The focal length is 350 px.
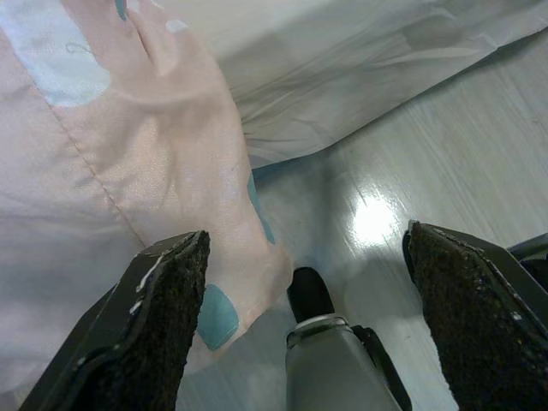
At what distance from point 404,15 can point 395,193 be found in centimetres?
39.1

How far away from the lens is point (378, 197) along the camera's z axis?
0.639m

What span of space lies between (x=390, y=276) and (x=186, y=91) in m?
0.558

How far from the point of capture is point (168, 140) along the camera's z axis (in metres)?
0.137

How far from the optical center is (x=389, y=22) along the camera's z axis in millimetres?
284

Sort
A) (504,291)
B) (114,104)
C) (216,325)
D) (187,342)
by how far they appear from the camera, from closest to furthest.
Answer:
1. (504,291)
2. (187,342)
3. (114,104)
4. (216,325)

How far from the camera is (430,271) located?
0.093 m

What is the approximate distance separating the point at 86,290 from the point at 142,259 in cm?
7.2

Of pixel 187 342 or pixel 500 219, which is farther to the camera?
pixel 500 219

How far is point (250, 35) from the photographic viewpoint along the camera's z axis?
0.230 metres

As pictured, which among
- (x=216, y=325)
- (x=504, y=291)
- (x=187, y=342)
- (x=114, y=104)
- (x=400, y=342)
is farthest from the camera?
(x=400, y=342)

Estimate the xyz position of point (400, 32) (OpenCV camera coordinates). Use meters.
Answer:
(0.111, -0.158, 0.311)

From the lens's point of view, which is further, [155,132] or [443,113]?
[443,113]

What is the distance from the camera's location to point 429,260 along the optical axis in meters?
0.094

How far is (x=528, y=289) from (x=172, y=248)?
7.7cm

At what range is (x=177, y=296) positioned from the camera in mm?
83

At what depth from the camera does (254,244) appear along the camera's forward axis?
17.3 cm

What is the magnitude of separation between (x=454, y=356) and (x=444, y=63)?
0.443 m

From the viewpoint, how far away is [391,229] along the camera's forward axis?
637 millimetres

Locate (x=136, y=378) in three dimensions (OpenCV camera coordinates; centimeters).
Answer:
(-2.6, 3.1, 6.3)

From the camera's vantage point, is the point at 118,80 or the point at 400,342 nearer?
the point at 118,80

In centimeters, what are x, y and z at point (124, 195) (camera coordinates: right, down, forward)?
(-5.4, -0.4, 12.3)

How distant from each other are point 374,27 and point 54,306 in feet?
0.947
